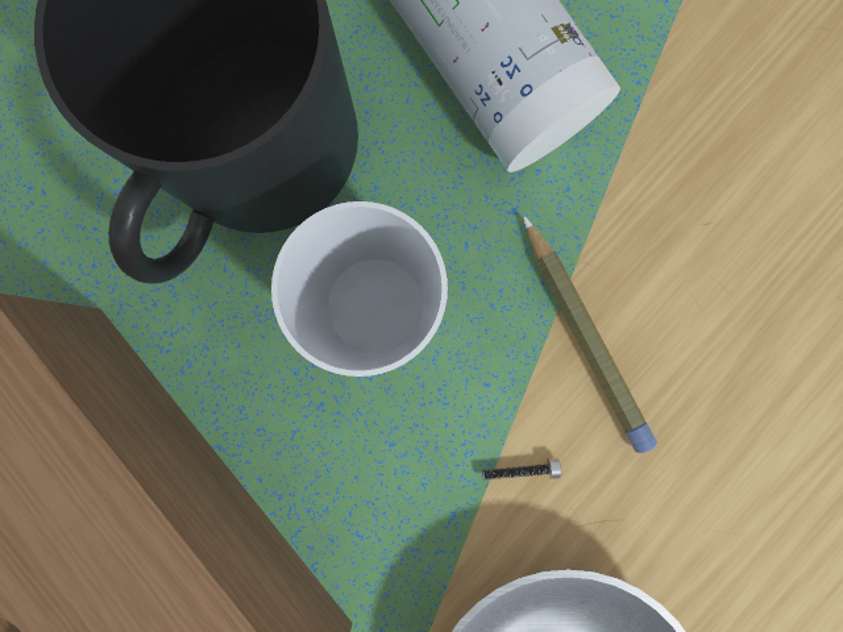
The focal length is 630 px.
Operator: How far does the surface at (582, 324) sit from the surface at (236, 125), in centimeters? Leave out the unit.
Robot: 18.6
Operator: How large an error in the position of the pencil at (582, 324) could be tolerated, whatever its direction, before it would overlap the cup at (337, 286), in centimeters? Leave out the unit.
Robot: 5.2
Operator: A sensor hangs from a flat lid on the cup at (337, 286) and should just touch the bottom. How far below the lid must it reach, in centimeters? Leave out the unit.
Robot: 7.5
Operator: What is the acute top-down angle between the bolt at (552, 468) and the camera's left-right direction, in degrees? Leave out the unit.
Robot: 5
